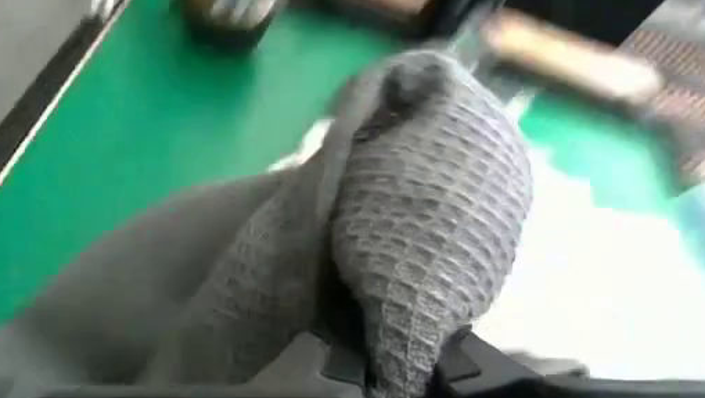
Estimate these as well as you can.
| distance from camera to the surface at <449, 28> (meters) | 0.577 |
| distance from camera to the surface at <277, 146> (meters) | 0.419 |
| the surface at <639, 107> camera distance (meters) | 0.698 |
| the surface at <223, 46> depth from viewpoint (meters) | 0.446 |
